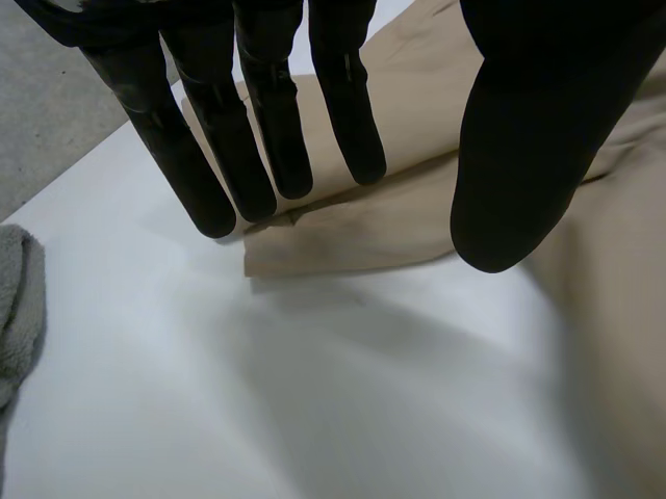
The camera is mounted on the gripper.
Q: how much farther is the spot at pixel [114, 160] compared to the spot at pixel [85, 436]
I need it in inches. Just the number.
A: 10.8
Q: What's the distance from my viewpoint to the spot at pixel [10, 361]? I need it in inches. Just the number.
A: 9.6
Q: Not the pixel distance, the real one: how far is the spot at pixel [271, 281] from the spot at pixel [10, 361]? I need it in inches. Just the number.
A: 6.6
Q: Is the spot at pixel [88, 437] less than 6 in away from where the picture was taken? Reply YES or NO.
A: NO.
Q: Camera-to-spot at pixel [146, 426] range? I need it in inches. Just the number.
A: 7.7
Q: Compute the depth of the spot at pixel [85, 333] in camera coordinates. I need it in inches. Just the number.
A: 10.1
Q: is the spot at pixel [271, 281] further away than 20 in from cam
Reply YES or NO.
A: NO.
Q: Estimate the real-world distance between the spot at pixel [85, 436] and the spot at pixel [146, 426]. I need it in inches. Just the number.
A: 1.4
